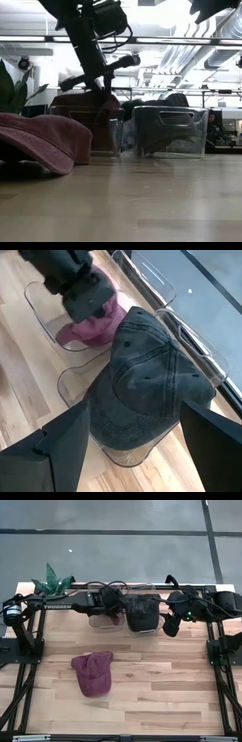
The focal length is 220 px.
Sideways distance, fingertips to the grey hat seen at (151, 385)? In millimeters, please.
33 right

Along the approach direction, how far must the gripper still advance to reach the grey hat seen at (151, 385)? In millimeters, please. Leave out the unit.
172

